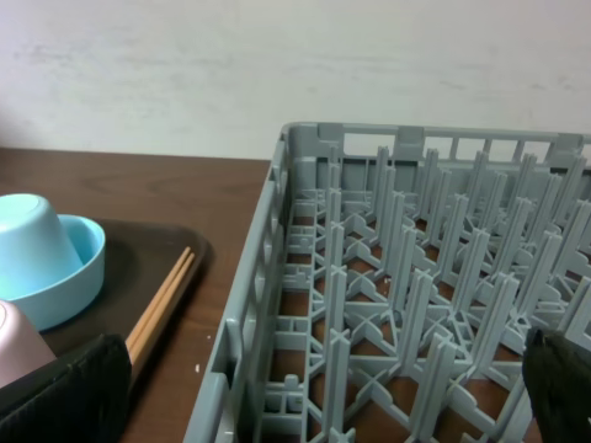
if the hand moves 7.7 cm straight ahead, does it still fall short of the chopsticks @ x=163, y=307 Yes
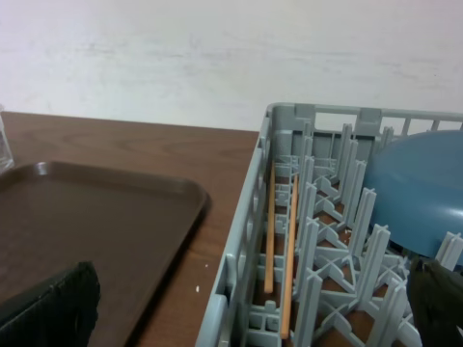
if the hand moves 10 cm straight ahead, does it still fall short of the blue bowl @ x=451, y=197 Yes
